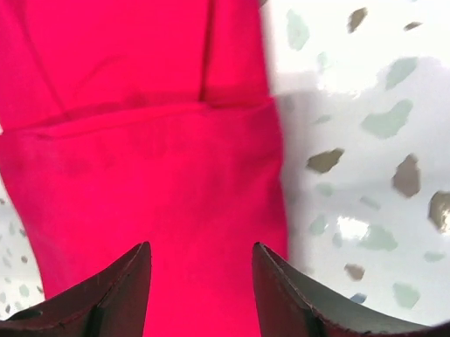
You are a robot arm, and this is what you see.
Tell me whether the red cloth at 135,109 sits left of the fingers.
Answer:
yes
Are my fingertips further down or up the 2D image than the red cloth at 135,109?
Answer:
down
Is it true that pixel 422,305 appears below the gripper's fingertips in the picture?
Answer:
yes
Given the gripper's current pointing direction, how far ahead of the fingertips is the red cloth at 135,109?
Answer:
97 mm
